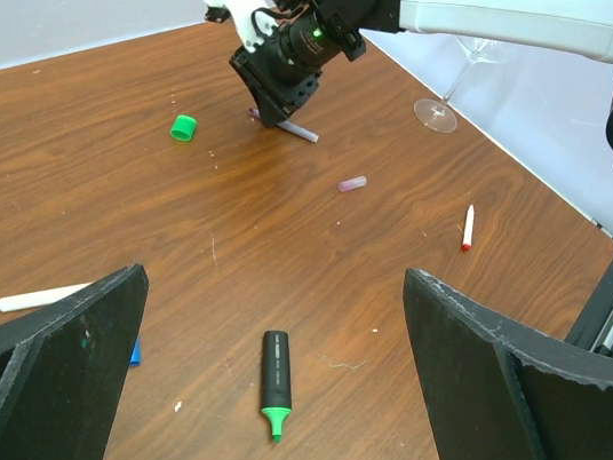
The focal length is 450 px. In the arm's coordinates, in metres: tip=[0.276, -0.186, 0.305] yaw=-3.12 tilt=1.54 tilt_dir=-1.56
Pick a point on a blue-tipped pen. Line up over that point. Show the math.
Blue-tipped pen: pixel (33, 298)
Where the gripper would land: (201, 454)
Offset right in the image ≈ -0.166 m
Offset up in the image ≈ 0.117 m
Image right, in the arm's axes = (cos(yaw), sin(yaw)) = (cos(-3.12), sin(-3.12)) = (-1.000, -0.022)
Image up, in the arm's axes = (-sin(yaw), cos(yaw)) = (0.022, -1.000)
Move = offset right * image right + offset up * image up = -0.166 * (-1.000, -0.022) + 0.117 * (0.022, -1.000) = (0.169, -0.113) m
Goal = tip + move = (0.276, -0.186) + (0.169, -0.113) = (0.445, -0.299) m
Length of the move = sqrt(0.169^2 + (-0.113)^2) = 0.203 m
Lined up before the move (within 0.02 m)? 0.203 >= 0.02, so no
